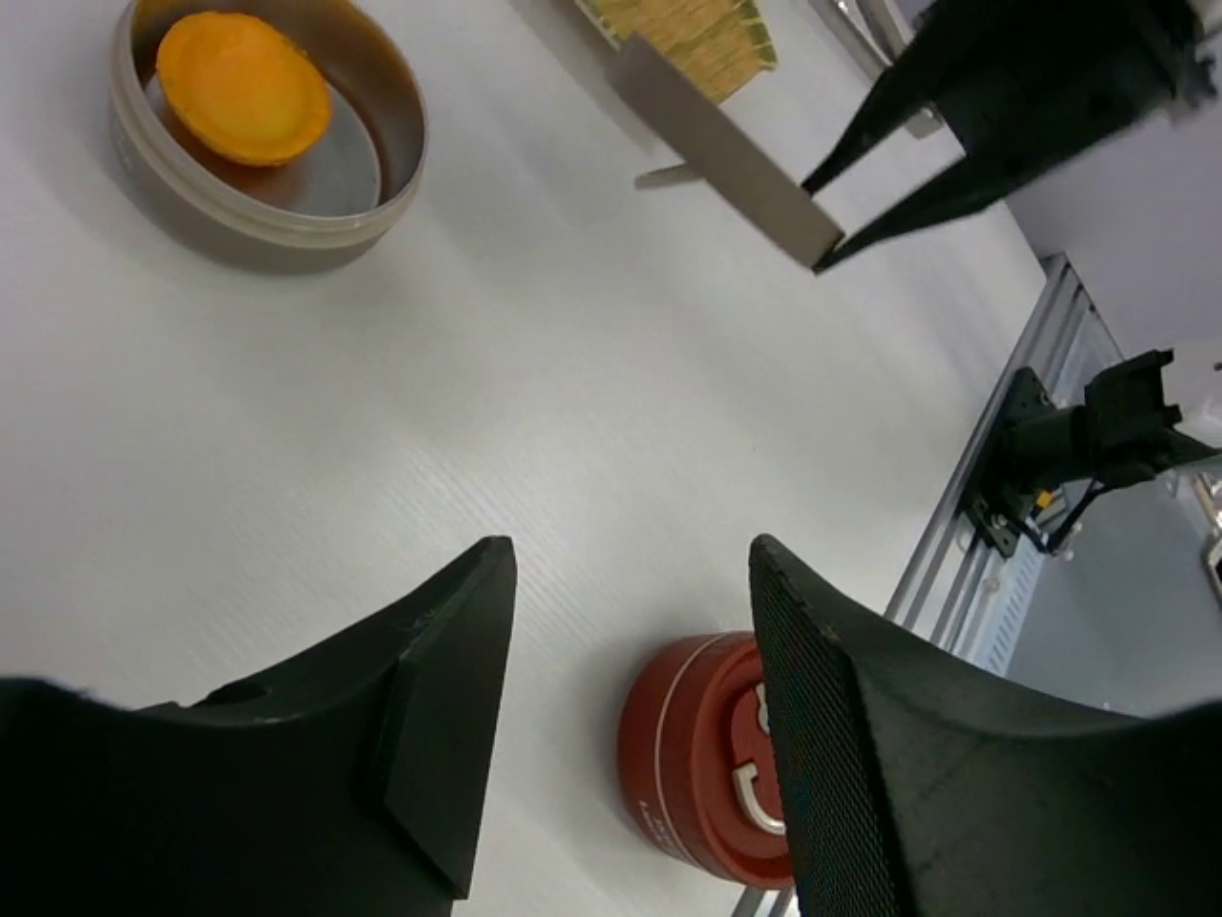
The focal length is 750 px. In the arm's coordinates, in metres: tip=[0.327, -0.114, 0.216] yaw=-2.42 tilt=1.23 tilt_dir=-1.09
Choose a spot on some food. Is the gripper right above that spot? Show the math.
Food: pixel (239, 85)
Going straight down, the gripper lands at: (359, 620)
Gap right in the picture ≈ -0.078 m
Gap up in the picture ≈ 0.205 m
Picture right, in the arm's axes = (cos(yaw), sin(yaw)) = (cos(-2.42), sin(-2.42)) = (-0.751, -0.661)
Picture up, in the arm's axes = (-sin(yaw), cos(yaw)) = (0.661, -0.751)
Move = gap right * picture right + gap up * picture up = -0.078 * (-0.751, -0.661) + 0.205 * (0.661, -0.751) = (0.194, -0.102) m
New position = tip + move = (0.327, -0.114) + (0.194, -0.102) = (0.521, -0.216) m
Length of the move = sqrt(0.194^2 + (-0.102)^2) = 0.219 m
Lined up (within 0.02 m)? 0.219 >= 0.02, so no
